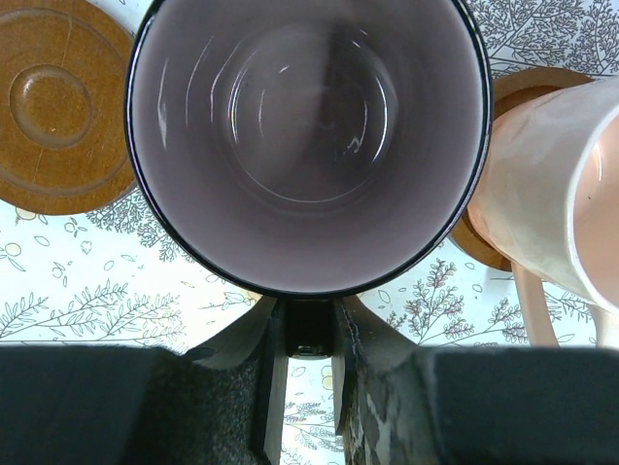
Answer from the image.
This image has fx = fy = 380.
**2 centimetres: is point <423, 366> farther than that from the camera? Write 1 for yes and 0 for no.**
1

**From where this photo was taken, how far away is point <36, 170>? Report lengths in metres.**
That's 0.20 metres.

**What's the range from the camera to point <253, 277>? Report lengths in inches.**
4 inches from the camera.

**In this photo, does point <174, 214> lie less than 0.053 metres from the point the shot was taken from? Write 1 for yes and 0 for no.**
0

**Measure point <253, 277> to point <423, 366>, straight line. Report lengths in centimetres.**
Estimated: 7 centimetres.

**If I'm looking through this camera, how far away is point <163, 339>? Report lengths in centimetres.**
About 23 centimetres from the camera.

